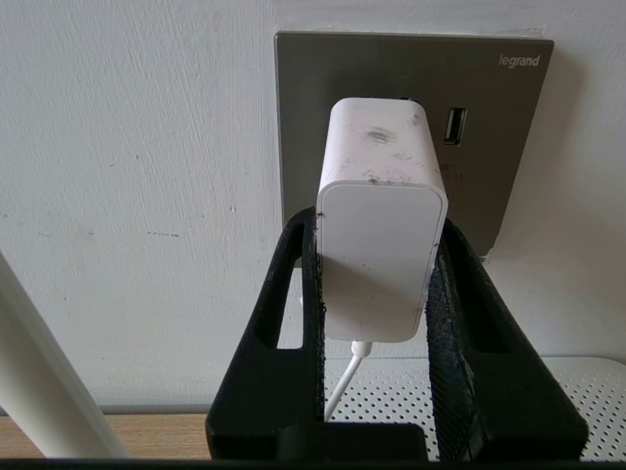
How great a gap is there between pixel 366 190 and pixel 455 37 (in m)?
0.071

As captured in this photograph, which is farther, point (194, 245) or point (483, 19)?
point (194, 245)

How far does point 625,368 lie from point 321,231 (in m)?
0.210

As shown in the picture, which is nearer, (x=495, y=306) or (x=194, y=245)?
(x=495, y=306)

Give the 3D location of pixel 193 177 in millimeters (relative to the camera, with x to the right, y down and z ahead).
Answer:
(-47, -23, 169)

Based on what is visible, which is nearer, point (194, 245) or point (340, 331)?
point (340, 331)

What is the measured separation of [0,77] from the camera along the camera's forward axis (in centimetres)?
14.9

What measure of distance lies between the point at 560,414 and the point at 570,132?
12.5 cm

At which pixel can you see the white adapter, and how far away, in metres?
[379,247], 0.106 metres

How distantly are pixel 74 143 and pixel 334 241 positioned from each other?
0.379ft

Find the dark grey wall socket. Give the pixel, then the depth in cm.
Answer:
[501,130], 14.7 cm

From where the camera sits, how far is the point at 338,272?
0.112 meters

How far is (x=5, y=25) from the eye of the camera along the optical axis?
139 millimetres

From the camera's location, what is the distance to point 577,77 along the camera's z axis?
142 mm

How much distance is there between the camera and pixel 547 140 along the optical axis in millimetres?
155

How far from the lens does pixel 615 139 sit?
15.4 centimetres

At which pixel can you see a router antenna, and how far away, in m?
(0, 345), 0.068 m

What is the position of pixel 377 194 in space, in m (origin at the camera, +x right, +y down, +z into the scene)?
(0.015, -0.009, 0.097)

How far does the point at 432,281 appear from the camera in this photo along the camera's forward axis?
108mm

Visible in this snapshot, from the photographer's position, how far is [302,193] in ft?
0.533
